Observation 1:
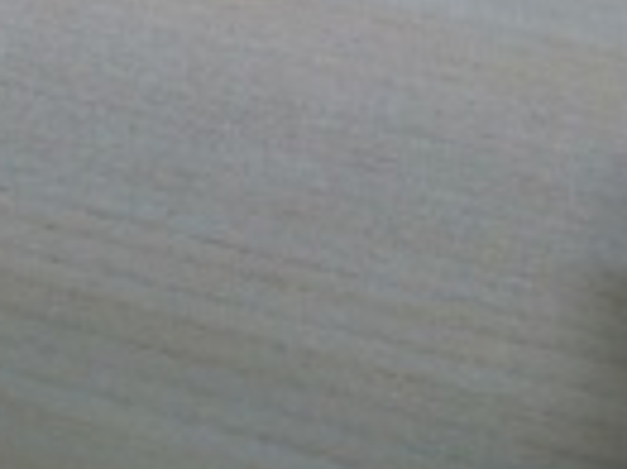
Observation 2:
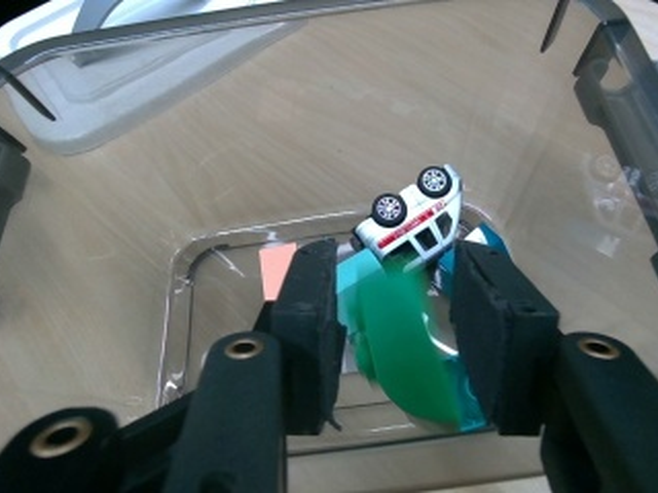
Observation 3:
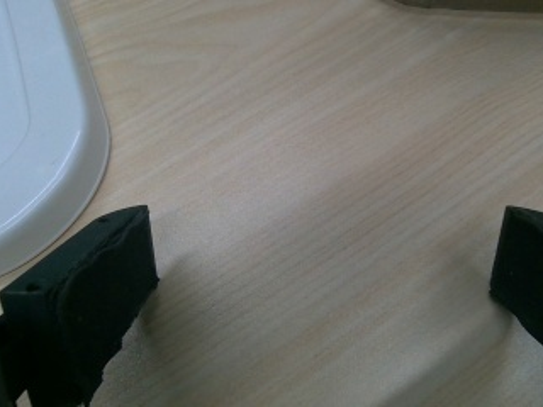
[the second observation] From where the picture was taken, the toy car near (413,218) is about 21.7 centimetres away.
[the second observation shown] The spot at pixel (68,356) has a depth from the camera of 25.8 centimetres.
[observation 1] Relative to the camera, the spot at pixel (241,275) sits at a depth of 10.3 centimetres.
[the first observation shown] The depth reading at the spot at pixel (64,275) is 10.0 centimetres.
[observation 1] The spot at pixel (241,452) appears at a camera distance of 9.8 centimetres.
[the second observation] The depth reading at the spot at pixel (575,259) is 21.8 centimetres.
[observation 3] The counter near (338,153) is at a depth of 11.9 centimetres.
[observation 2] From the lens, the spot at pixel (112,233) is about 29.3 centimetres away.
